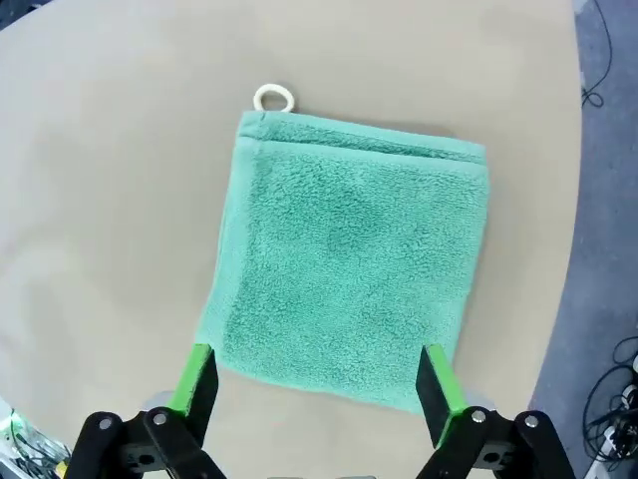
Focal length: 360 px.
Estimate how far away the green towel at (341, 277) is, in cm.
23.6
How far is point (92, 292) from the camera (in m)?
0.30
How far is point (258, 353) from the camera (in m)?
0.23
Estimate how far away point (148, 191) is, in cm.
27.2
